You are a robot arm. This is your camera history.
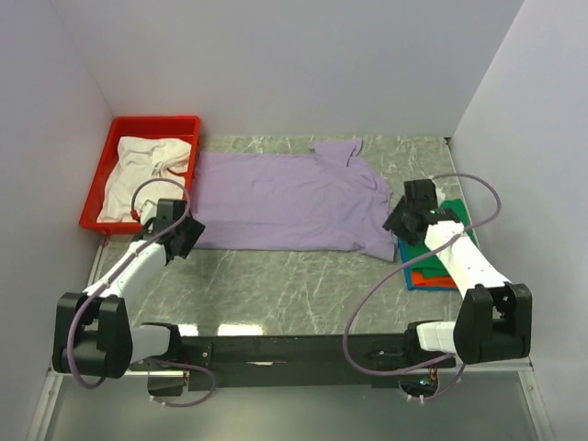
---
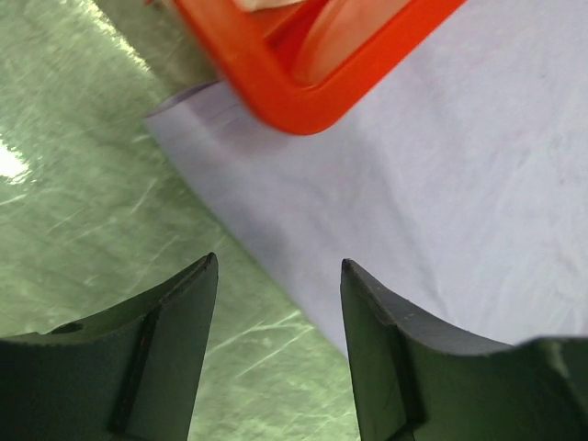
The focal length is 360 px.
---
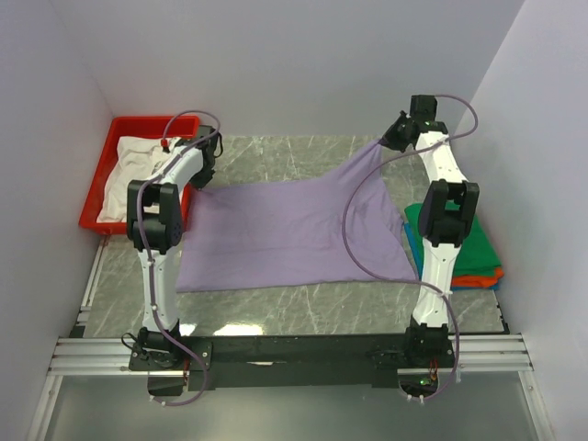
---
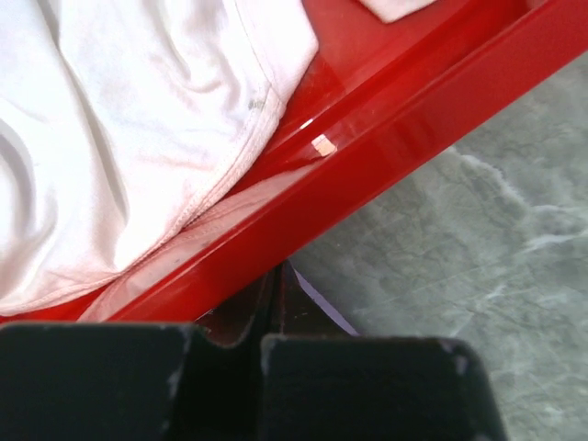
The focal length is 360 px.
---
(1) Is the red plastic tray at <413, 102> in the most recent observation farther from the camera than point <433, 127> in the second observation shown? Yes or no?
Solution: no
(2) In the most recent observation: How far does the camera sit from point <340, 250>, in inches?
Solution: 6.6in
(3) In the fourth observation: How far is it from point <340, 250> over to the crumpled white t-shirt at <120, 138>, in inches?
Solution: 4.1in
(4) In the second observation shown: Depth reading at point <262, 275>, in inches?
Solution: 8.6in
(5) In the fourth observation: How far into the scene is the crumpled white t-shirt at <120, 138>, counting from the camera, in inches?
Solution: 5.5in
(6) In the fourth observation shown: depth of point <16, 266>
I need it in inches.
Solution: 5.9in
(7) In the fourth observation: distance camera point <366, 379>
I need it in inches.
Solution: 1.2in
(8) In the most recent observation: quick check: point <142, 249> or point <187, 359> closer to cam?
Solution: point <187, 359>
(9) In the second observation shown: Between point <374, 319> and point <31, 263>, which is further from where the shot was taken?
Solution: point <31, 263>
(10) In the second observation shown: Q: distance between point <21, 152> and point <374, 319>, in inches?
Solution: 5.9in
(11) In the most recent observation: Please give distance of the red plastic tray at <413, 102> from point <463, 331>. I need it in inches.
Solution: 5.6in
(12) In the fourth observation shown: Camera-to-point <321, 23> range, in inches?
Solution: 5.4in
